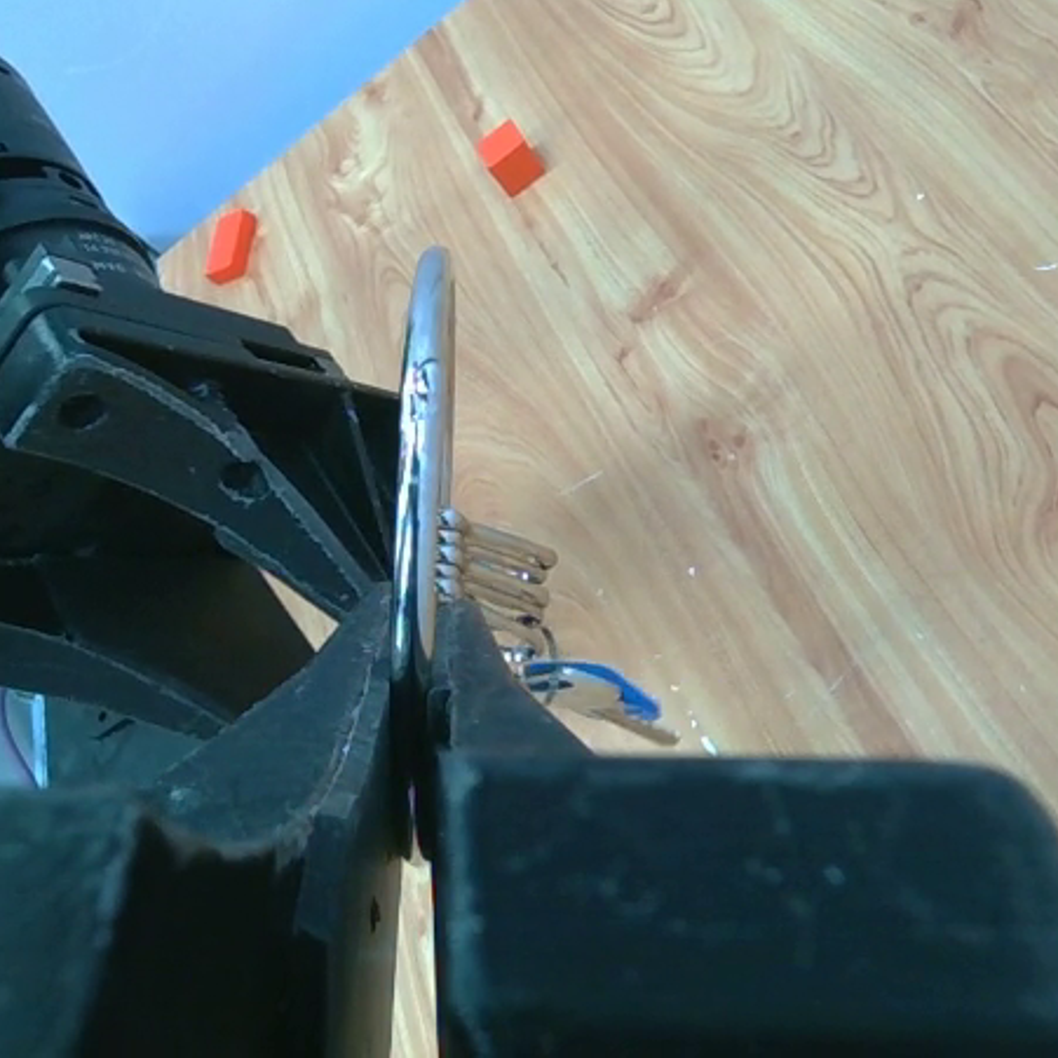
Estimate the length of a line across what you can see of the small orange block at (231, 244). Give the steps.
True size ≈ 5.4 cm
Edge pixels: (223, 282), (239, 208)
Size in the image = √((239 - 223)² + (282 - 208)²) = 76 px
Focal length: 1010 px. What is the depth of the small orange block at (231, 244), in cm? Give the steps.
Distance = focal length × true size / size in the image = 1010 × 5.4 / 76 = 71.8 cm
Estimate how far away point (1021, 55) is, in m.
0.420
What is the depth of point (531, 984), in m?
0.030
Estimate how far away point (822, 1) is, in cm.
49.4
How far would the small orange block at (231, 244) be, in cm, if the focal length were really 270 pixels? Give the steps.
Distance = focal length × true size / size in the image = 270 × 5.4 / 76 = 19.2 cm
